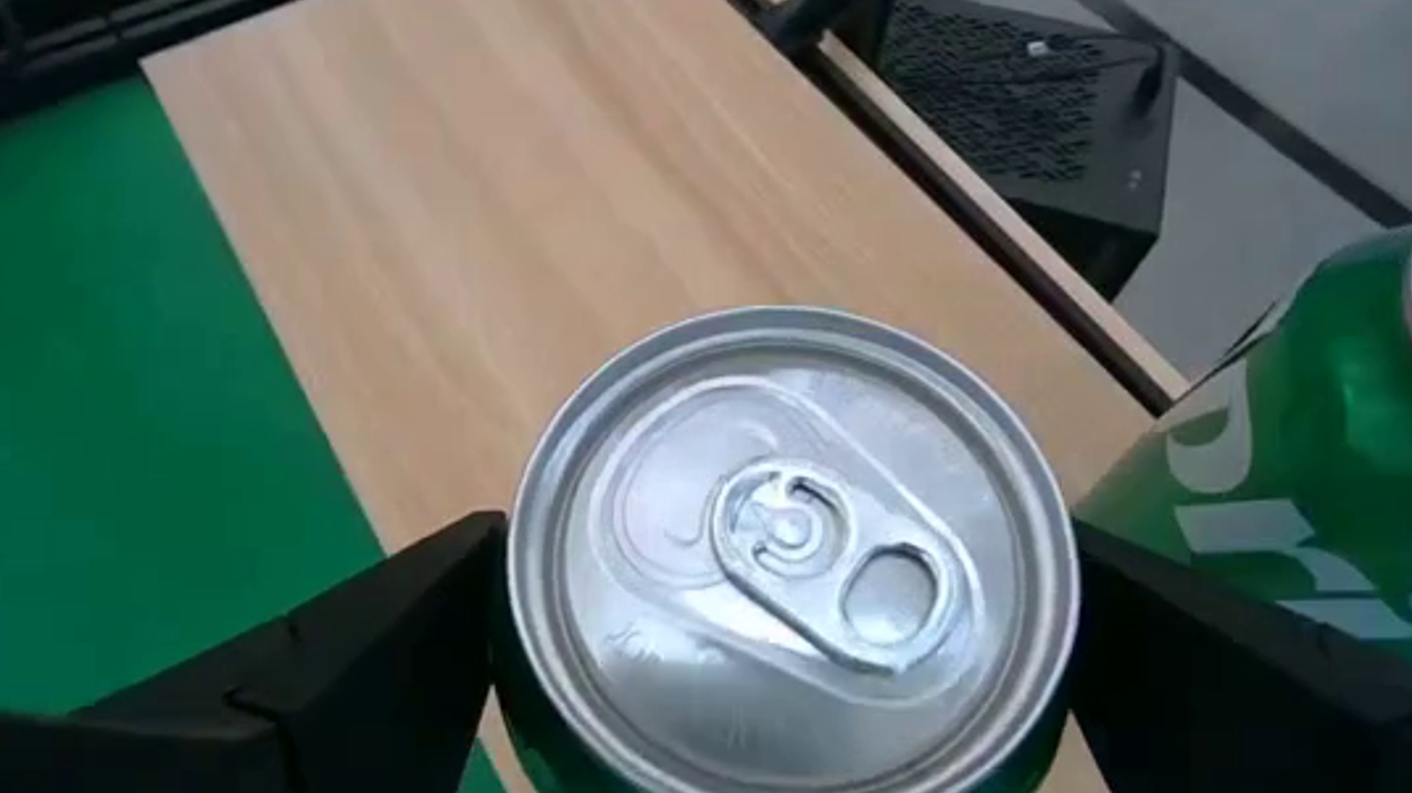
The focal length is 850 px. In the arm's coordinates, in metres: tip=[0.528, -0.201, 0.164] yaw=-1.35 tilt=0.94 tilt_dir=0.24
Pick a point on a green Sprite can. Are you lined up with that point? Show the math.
Green Sprite can: pixel (794, 559)
Where the gripper would land if it went straight down: (778, 545)
Gap right in the picture ≈ 0.000 m
Gap up in the picture ≈ -0.011 m
Picture right, in the arm's axes = (cos(yaw), sin(yaw)) = (cos(-1.35), sin(-1.35)) = (0.219, -0.976)
Picture up, in the arm's axes = (-sin(yaw), cos(yaw)) = (0.976, 0.219)
Move = gap right · picture right + gap up · picture up = 0.000 · (0.219, -0.976) + (-0.011) · (0.976, 0.219) = (-0.011, -0.002) m
Target = tip + move = (0.528, -0.201) + (-0.011, -0.002) = (0.517, -0.203) m
Distance to move = √((-0.011)² + (-0.002)²) = 0.011 m
Lined up (within 0.02 m)? 0.011 < 0.02, so yes
